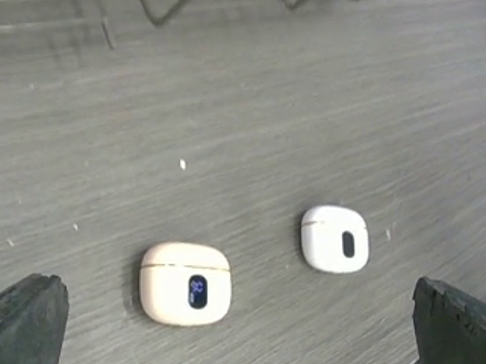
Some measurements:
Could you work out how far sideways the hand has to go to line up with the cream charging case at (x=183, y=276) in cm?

3.3 left

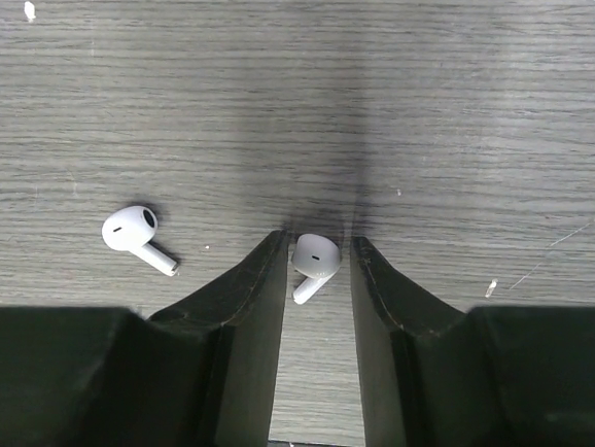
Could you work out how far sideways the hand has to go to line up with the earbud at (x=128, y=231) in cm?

6.7 left

